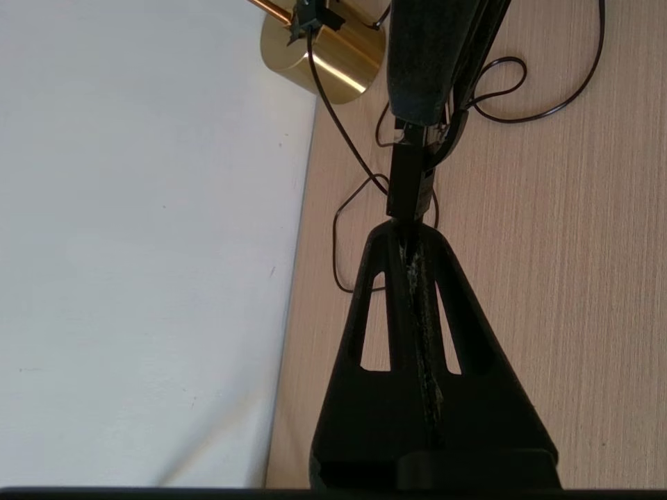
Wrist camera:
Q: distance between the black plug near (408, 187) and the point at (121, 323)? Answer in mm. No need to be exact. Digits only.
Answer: 439
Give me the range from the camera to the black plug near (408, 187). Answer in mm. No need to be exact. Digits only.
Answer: 121
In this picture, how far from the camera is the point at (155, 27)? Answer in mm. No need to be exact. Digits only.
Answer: 511
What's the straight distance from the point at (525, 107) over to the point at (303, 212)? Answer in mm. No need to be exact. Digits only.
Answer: 321
